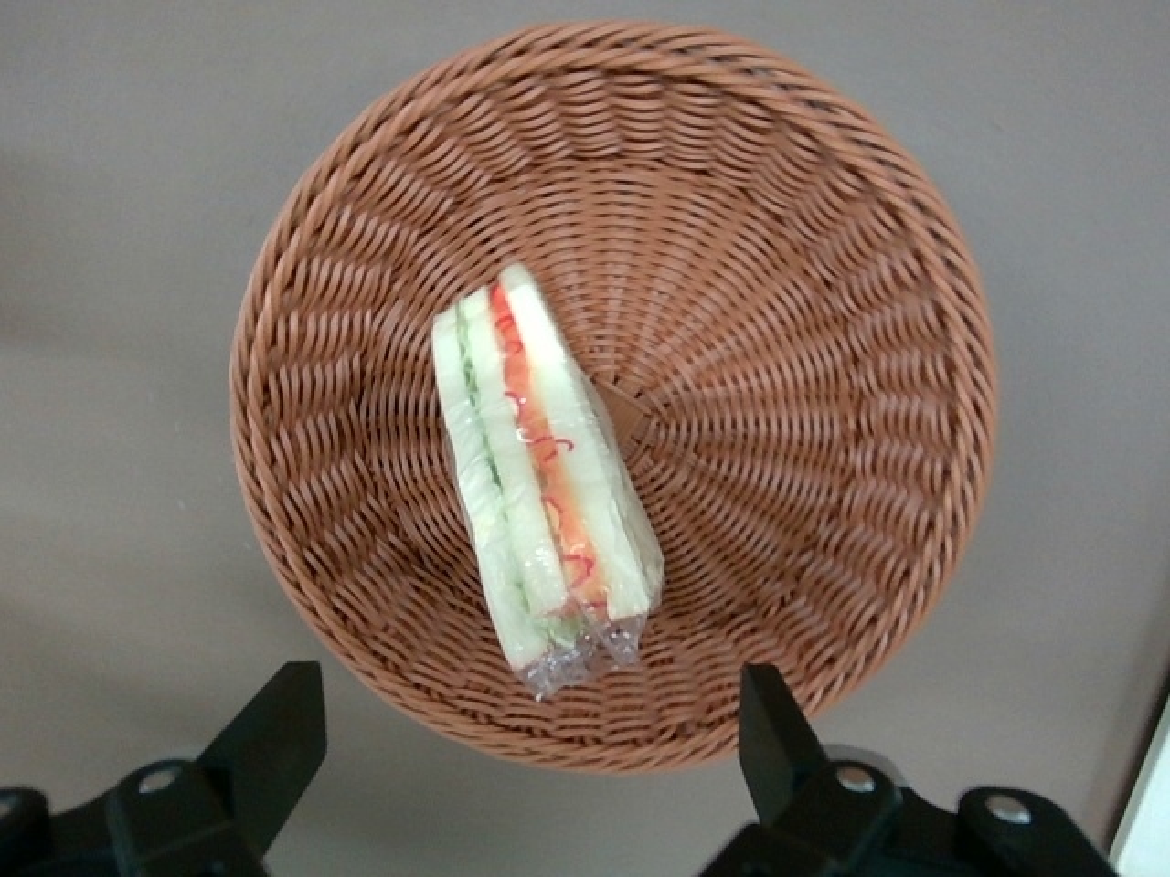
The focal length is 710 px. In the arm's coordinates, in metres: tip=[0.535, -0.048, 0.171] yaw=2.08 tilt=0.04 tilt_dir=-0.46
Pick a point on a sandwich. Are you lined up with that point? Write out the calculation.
Sandwich: at (540, 494)
Where the gripper would land: (553, 595)
Error right in the image ≈ -0.006 m
Error up in the image ≈ 0.025 m
Image right, in the arm's axes = (cos(yaw), sin(yaw)) = (cos(2.08), sin(2.08)) = (-0.487, 0.873)
Image up, in the arm's axes = (-sin(yaw), cos(yaw)) = (-0.873, -0.487)
Move = error right × image right + error up × image up = -0.006 × (-0.487, 0.873) + 0.025 × (-0.873, -0.487) = (-0.019, -0.017) m
Target = tip + move = (0.535, -0.048) + (-0.019, -0.017) = (0.516, -0.065) m
Length of the move = √((-0.019)² + (-0.017)²) = 0.025 m
Lined up (within 0.02 m)? 0.025 ≥ 0.02, so no
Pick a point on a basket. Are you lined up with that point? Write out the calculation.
Basket: at (823, 366)
Where the gripper would land: (553, 595)
Error right in the image ≈ 0.107 m
Error up in the image ≈ 0.059 m
Image right, in the arm's axes = (cos(yaw), sin(yaw)) = (cos(2.08), sin(2.08)) = (-0.487, 0.873)
Image up, in the arm's axes = (-sin(yaw), cos(yaw)) = (-0.873, -0.487)
Move = error right × image right + error up × image up = 0.107 × (-0.487, 0.873) + 0.059 × (-0.873, -0.487) = (-0.104, 0.065) m
Target = tip + move = (0.535, -0.048) + (-0.104, 0.065) = (0.431, 0.017) m
Length of the move = √((-0.104)² + 0.065²) = 0.123 m
Lined up (within 0.02 m)? 0.123 ≥ 0.02, so no
